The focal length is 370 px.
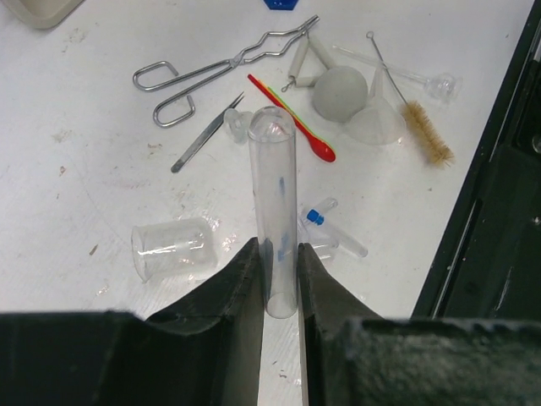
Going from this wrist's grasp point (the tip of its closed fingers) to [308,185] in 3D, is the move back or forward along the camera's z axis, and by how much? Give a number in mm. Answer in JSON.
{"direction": "forward", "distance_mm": 280}

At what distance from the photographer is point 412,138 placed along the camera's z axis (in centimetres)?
45.4

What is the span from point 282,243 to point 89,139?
371 millimetres

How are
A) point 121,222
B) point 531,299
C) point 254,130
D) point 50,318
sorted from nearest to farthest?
1. point 50,318
2. point 254,130
3. point 121,222
4. point 531,299

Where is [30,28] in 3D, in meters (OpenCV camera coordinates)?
(-0.270, -0.197, 0.429)

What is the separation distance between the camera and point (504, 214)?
44.8 cm

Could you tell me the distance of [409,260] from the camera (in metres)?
0.425

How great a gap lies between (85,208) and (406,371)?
0.423m

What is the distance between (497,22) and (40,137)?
0.613 metres

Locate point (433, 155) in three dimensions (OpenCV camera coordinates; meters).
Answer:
(0.201, -0.059, 0.438)

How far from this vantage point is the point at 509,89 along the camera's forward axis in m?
0.485

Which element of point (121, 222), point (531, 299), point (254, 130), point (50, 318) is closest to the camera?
point (50, 318)

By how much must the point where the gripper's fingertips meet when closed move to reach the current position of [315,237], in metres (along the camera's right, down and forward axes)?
(0.047, 0.020, 0.267)

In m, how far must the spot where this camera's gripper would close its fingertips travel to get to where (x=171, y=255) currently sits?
0.273

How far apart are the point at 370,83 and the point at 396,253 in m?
0.217

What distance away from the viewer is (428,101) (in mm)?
468

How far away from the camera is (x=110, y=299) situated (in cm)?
38.4

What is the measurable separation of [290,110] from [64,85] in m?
0.255

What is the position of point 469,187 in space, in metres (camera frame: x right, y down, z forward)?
(0.257, -0.020, 0.453)

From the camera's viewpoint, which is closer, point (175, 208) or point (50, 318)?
point (50, 318)

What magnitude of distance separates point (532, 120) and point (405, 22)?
0.219 metres

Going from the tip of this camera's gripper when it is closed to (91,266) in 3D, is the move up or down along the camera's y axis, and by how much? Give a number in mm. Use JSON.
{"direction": "down", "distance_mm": 46}

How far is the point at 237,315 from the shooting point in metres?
0.075

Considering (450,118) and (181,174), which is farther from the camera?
(450,118)

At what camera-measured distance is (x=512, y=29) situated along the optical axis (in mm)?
506

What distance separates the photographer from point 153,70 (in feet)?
1.429

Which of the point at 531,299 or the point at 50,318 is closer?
the point at 50,318
